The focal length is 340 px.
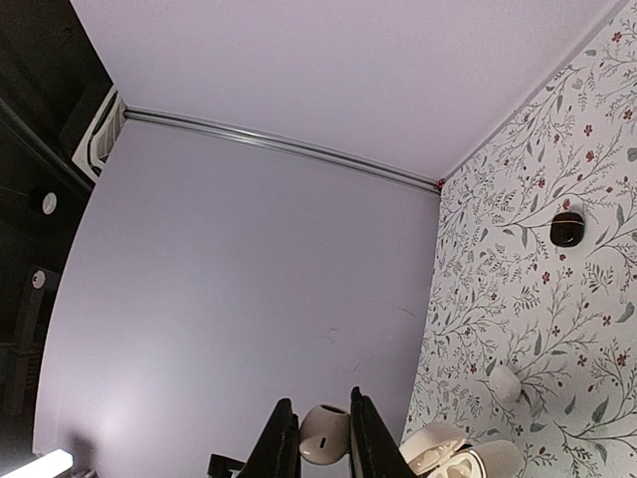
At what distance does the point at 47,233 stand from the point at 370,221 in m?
2.63

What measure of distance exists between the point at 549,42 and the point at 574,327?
1.417 ft

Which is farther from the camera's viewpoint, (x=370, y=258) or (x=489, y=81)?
(x=370, y=258)

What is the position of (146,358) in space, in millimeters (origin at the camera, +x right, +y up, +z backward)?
(-418, -291, -713)

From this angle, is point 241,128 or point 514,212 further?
point 241,128

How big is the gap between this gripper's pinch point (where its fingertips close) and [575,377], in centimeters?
36.5

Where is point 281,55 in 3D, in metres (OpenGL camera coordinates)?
(-0.076, 0.359, -0.603)

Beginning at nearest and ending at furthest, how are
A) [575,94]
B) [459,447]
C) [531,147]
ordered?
1. [459,447]
2. [575,94]
3. [531,147]

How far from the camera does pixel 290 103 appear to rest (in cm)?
74.8

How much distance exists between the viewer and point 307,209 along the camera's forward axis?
34.52 inches

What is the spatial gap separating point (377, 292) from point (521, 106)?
54.7cm

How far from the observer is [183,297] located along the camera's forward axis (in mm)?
769

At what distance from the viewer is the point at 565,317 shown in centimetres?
33.6

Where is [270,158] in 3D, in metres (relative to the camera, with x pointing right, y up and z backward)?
(-0.135, 0.213, -0.902)

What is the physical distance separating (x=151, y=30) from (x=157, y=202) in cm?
43.7

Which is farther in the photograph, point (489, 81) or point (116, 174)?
point (116, 174)

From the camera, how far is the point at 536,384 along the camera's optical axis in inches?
13.66

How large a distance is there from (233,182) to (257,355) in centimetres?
44.1

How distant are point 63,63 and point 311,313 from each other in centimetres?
322.4

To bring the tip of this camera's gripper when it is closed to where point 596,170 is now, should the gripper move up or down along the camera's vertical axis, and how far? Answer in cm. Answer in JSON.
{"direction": "up", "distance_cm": 13.6}

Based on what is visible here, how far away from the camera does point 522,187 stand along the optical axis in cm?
49.6

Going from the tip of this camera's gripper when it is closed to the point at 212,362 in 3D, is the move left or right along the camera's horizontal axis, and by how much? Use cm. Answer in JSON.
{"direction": "left", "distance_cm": 25.4}

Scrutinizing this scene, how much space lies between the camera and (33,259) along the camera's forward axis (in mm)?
2072

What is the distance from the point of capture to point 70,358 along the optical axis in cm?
67.3

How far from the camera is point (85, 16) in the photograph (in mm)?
508

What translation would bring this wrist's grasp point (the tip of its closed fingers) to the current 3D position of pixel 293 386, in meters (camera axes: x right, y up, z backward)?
(-0.064, -0.300, -0.655)

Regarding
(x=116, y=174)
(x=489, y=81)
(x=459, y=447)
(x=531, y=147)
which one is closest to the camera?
(x=459, y=447)
